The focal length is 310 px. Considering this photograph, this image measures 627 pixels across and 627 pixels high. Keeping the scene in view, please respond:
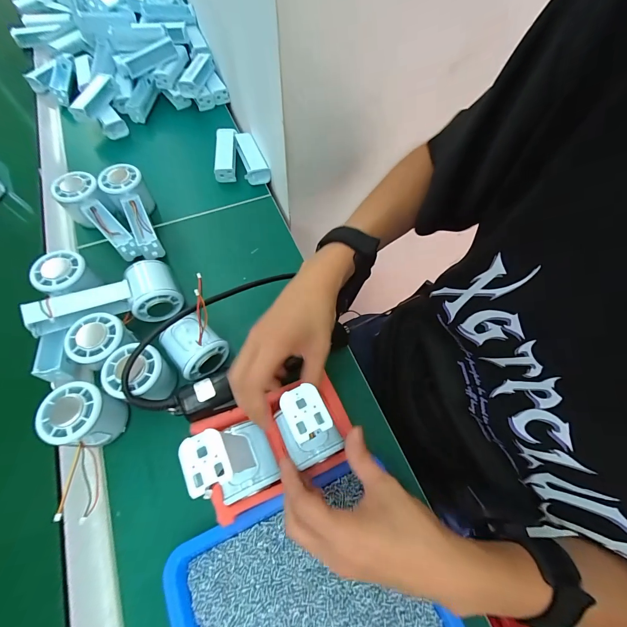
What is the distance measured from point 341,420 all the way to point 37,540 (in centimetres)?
79.5

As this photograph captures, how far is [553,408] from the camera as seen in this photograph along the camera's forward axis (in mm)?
254

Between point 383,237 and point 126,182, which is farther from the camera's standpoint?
point 126,182

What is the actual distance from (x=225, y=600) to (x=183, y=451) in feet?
0.626

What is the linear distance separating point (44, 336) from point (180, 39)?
0.642 meters

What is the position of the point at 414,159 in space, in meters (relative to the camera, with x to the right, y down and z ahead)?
(0.111, -0.168, 0.340)

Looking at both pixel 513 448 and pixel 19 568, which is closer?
pixel 513 448

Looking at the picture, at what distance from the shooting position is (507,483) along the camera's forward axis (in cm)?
31.7

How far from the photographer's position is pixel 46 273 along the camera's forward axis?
36.6cm

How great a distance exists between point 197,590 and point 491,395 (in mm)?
326

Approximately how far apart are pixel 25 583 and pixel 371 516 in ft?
2.673

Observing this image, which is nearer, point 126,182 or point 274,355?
point 274,355

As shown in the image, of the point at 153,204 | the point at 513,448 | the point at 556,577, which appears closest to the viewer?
the point at 556,577

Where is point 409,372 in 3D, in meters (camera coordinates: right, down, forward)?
(0.133, 0.083, 0.434)

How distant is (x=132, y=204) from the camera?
45.0 centimetres

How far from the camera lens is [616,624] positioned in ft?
0.774

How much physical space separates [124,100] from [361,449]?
29.23 inches

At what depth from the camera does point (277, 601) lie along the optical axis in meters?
0.275

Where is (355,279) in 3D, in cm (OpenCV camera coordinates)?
(4.4, -3.6, 32.6)

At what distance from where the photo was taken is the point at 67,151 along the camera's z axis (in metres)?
0.644

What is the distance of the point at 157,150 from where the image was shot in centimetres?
61.4

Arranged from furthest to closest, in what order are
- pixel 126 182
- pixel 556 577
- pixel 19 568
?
pixel 19 568, pixel 126 182, pixel 556 577

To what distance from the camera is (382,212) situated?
333 mm
